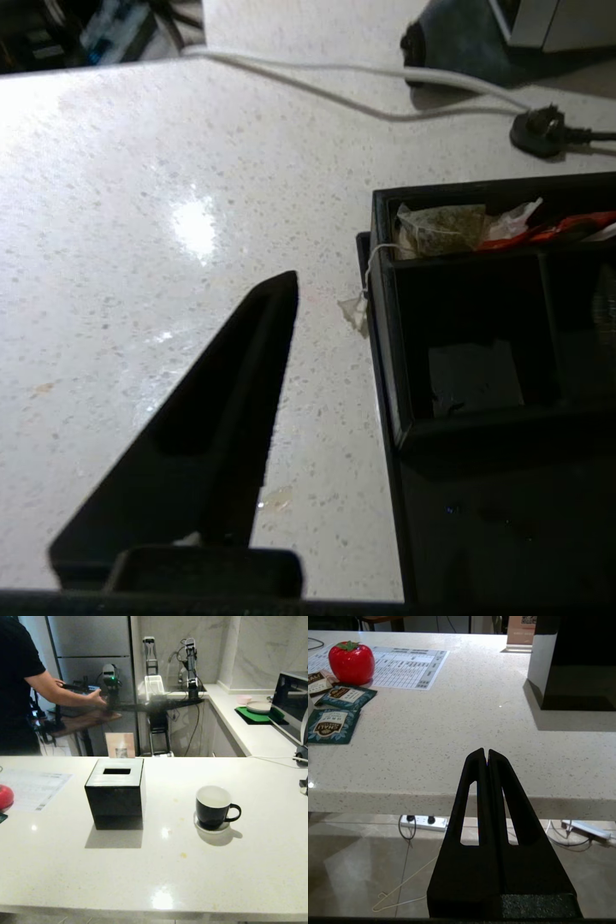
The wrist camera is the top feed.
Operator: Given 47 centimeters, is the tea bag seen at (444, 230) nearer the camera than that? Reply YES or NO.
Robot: YES
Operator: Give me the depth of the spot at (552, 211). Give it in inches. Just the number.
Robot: 10.9
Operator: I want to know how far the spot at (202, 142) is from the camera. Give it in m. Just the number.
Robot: 0.402
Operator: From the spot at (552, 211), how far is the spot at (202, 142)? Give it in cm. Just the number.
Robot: 24.5
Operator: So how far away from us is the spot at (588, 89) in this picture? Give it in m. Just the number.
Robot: 0.406
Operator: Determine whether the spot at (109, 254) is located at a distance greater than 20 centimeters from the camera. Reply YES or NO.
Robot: YES
